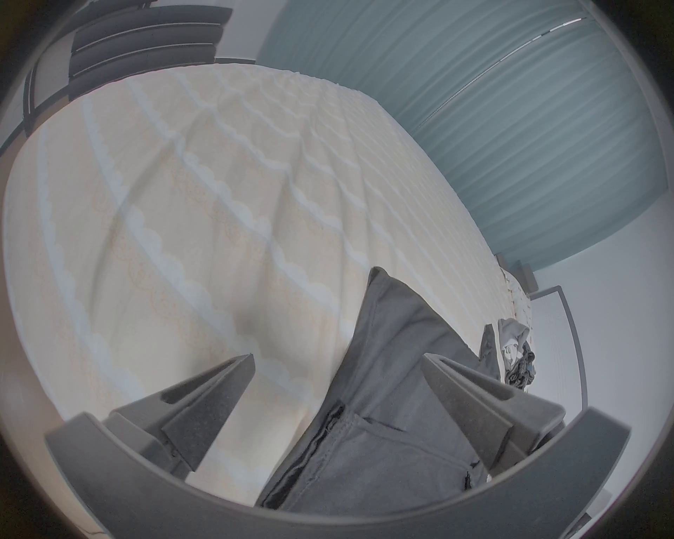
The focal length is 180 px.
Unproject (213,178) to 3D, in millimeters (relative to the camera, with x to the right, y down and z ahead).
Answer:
(-117, -87, 143)

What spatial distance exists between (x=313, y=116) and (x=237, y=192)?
0.284 meters

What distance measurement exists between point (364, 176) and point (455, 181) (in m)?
1.365

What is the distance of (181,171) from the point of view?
0.124 m

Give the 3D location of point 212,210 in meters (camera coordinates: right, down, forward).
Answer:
(-0.106, -0.051, 0.135)

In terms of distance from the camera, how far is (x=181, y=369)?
0.281ft

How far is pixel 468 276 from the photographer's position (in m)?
0.471

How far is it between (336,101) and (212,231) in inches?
22.89

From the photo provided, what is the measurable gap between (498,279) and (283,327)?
128.9cm

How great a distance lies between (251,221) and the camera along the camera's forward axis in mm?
151

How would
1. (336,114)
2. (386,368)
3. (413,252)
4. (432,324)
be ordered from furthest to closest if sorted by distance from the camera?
(336,114)
(413,252)
(432,324)
(386,368)

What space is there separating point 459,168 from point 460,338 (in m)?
1.409

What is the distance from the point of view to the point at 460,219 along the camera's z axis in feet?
2.344

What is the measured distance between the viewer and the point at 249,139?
185 millimetres

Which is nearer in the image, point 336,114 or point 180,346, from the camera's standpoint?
point 180,346

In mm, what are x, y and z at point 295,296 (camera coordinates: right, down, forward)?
(-35, 24, 154)

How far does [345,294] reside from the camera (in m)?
0.185

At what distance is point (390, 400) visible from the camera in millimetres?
160

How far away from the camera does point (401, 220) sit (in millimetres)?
321

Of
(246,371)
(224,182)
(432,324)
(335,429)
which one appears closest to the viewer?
(246,371)

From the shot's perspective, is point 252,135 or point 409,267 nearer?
point 252,135

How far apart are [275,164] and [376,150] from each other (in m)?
0.333
